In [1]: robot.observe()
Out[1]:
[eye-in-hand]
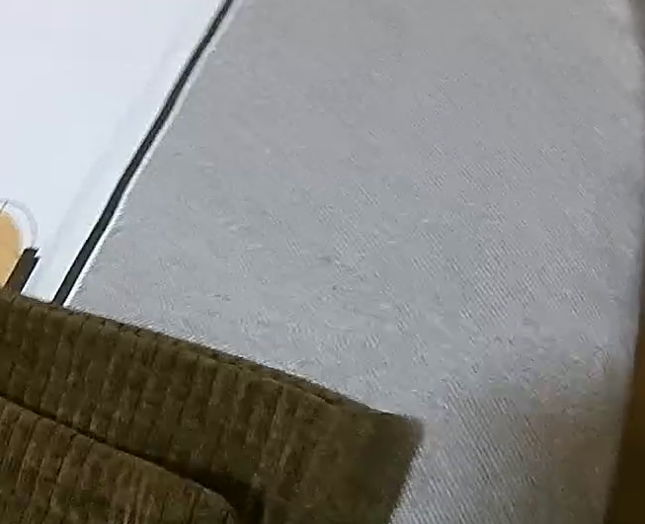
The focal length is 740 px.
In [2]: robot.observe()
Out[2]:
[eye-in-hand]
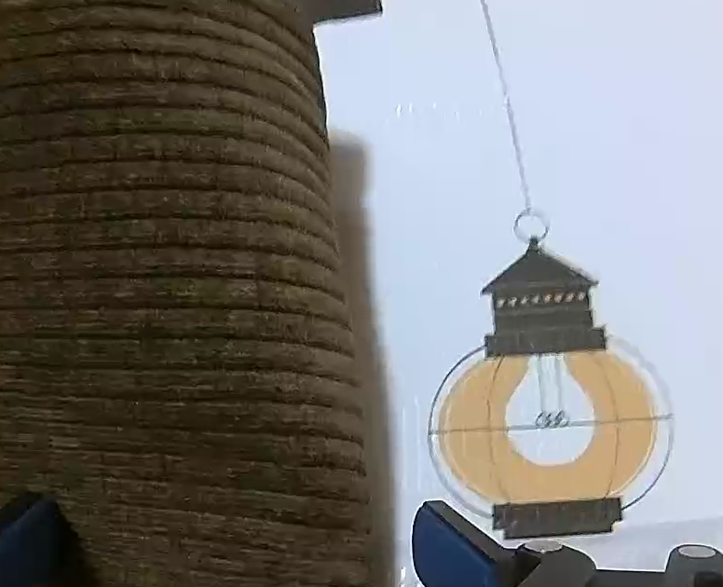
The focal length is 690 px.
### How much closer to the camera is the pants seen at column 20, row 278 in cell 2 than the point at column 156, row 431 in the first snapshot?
0.035 meters

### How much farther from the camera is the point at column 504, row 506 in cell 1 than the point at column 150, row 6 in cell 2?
0.040 meters

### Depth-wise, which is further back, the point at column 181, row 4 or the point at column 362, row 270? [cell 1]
The point at column 181, row 4

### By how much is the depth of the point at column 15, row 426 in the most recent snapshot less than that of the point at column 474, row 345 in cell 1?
0.055 meters

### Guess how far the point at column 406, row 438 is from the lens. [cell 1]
Around 0.175 meters

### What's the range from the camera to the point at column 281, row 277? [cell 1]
Around 0.207 meters

